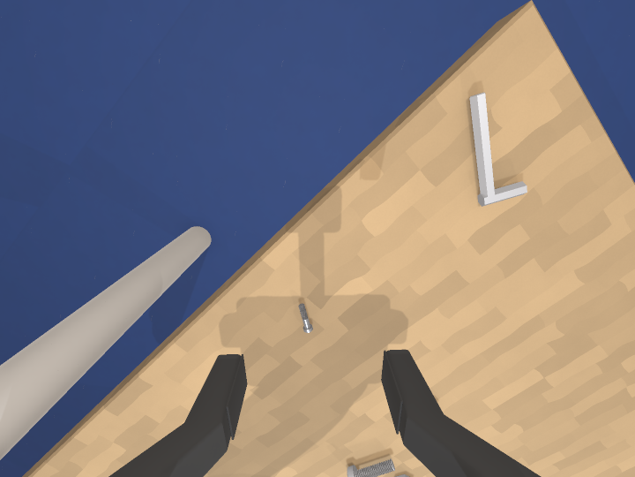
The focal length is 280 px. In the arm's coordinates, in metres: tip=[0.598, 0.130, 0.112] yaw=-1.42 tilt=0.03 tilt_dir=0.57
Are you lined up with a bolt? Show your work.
Bolt: at (305, 319)
Spot straight below the gripper: (314, 275)
Offset right in the image ≈ -0.006 m
Offset up in the image ≈ -0.028 m
Image right, in the arm's axes = (cos(yaw), sin(yaw)) = (cos(-1.42), sin(-1.42)) = (0.150, -0.989)
Image up, in the arm's axes = (-sin(yaw), cos(yaw)) = (0.989, 0.150)
Move = offset right × image right + offset up × image up = -0.006 × (0.150, -0.989) + (-0.028) × (0.989, 0.150) = (-0.029, 0.002) m
Goal = tip + move = (0.598, 0.130) + (-0.029, 0.002) = (0.569, 0.132) m
Length of the move = √((-0.029)² + 0.002²) = 0.029 m
Lined up (within 0.02 m)? 0.029 ≥ 0.02, so no
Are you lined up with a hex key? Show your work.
Hex key: at (485, 157)
Spot straight below the gripper: (314, 275)
Offset right in the image ≈ 0.089 m
Offset up in the image ≈ 0.069 m
Image right, in the arm's axes = (cos(yaw), sin(yaw)) = (cos(-1.42), sin(-1.42)) = (0.150, -0.989)
Image up, in the arm's axes = (-sin(yaw), cos(yaw)) = (0.989, 0.150)
Move = offset right × image right + offset up × image up = 0.089 × (0.150, -0.989) + 0.069 × (0.989, 0.150) = (0.082, -0.078) m
Goal = tip + move = (0.598, 0.130) + (0.082, -0.078) = (0.680, 0.052) m
Length of the move = √(0.082² + (-0.078)²) = 0.113 m
Lined up (within 0.02 m)? 0.113 ≥ 0.02, so no
